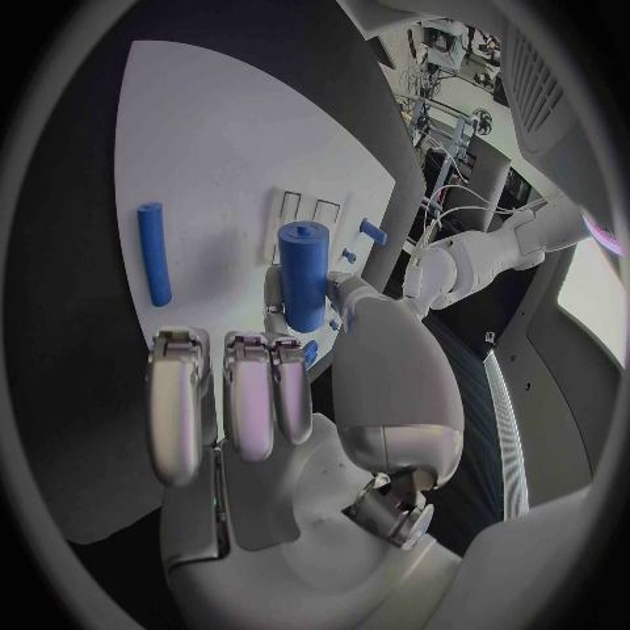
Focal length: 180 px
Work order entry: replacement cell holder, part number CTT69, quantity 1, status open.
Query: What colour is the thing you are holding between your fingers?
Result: It is blue.
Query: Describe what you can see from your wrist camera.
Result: My metallic fingers are gripping a blue, battery-shaped cylinder above a pale table. Other blue pieces and a light-coloured tray or frame lie on the table. A white robot arm is on the right, with cables and equipment in the background.
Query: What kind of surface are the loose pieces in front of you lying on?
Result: A pale, smooth tabletop
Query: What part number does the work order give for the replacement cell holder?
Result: The part number is CTT69.
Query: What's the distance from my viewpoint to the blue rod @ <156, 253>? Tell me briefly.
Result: It's roughly 7.4 cm from the lens.
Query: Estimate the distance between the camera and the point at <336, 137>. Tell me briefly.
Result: I'd estimate 14.8 cm.
